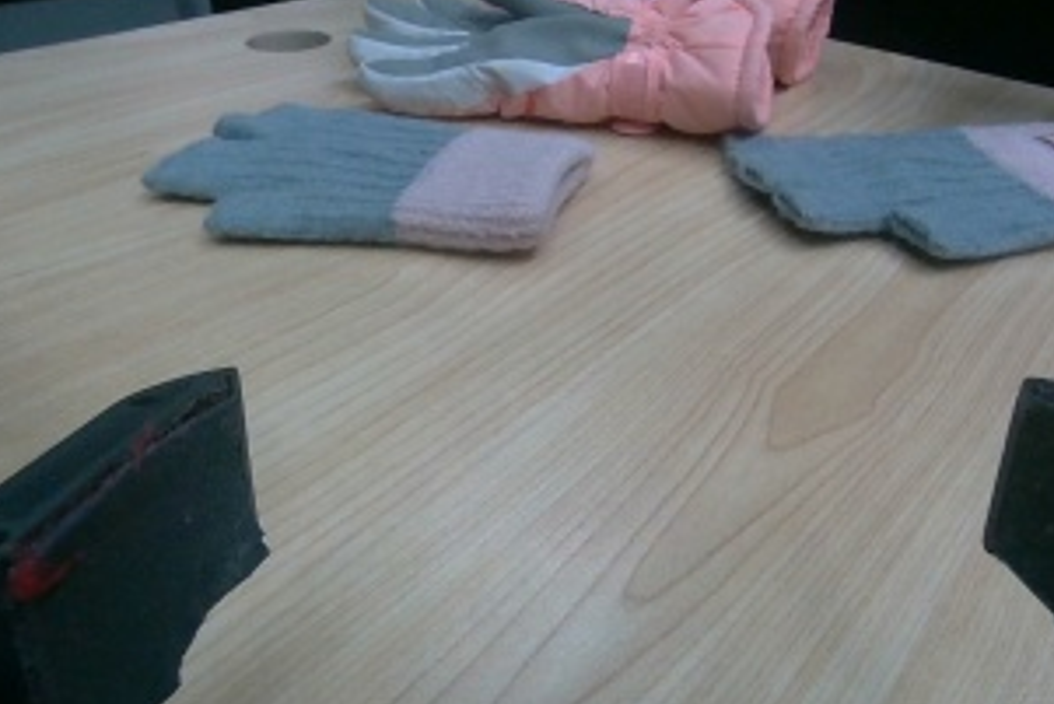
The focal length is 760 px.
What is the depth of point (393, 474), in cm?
17.6
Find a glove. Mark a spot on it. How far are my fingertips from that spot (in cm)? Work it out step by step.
Where the fingertips would meet: pixel (614, 425), depth ~ 11.4 cm
Glove: pixel (309, 173), depth ~ 28.3 cm
Forward = object depth - fingertip depth = 28.3 - 11.4 = 16.9 cm
Right of the fingertips ~ -9.9 cm
Down from the fingertips ~ -8.3 cm
Straight-line distance = sqrt(forward**2 + right**2 + down**2) = sqrt(16.9**2 + (-9.9)**2 + (-8.3)**2) = 21.3 cm
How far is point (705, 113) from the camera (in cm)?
32.3
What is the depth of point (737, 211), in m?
0.29
